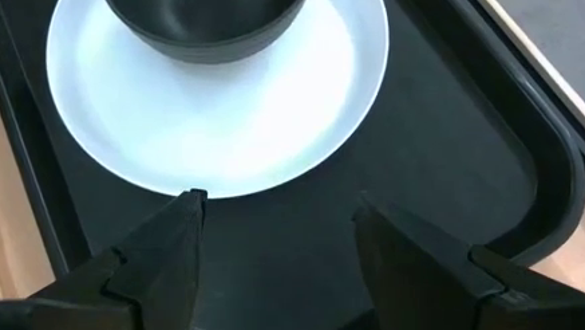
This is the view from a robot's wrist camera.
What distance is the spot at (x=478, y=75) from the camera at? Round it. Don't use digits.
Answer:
thirty-five centimetres
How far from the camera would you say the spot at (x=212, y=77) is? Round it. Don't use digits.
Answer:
thirty-four centimetres
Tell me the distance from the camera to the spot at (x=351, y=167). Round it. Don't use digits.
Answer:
thirty-two centimetres
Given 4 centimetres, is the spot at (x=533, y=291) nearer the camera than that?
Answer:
no
